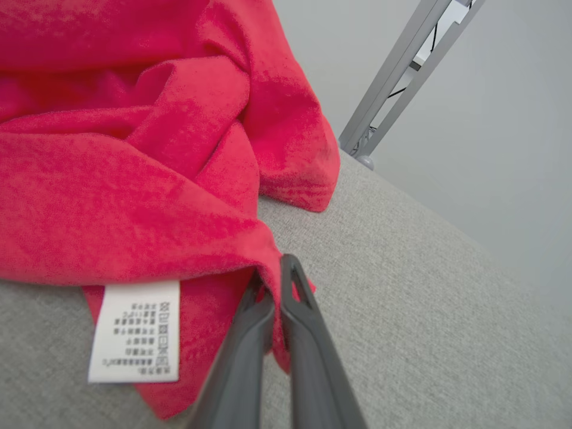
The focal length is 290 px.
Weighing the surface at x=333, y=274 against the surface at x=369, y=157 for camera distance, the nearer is the surface at x=333, y=274.
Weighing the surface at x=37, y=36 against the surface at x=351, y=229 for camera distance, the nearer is the surface at x=37, y=36.
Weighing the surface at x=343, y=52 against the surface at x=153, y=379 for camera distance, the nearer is the surface at x=153, y=379.
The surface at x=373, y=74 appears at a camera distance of 493 millimetres.
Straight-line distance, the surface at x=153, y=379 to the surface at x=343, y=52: 531 millimetres.
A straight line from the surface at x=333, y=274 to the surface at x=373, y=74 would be 437 millimetres long.
